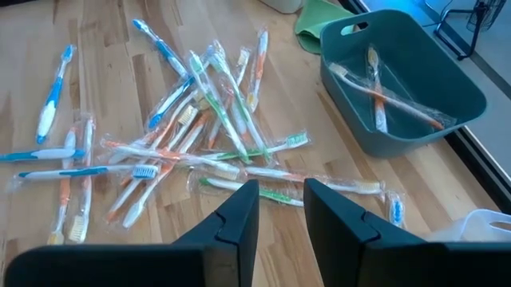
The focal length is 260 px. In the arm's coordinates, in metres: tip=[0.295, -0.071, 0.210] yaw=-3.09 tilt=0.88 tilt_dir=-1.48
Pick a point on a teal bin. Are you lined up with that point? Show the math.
Teal bin: at (423, 75)
Spot straight below the gripper: (278, 252)
Gap right in the picture ≈ 0.215 m
Gap up in the picture ≈ 0.229 m
Picture right, in the arm's axes = (cos(yaw), sin(yaw)) = (cos(-3.09), sin(-3.09)) = (-0.999, -0.052)
Picture up, in the arm's axes = (-sin(yaw), cos(yaw)) = (0.052, -0.999)
Move = gap right * picture right + gap up * picture up = 0.215 * (-0.999, -0.052) + 0.229 * (0.052, -0.999) = (-0.203, -0.240) m
Target = tip + move = (0.295, -0.071) + (-0.203, -0.240) = (0.092, -0.311) m
Distance to move = sqrt((-0.203)^2 + (-0.240)^2) = 0.314 m
Lined up (within 0.02 m)? 0.314 >= 0.02, so no
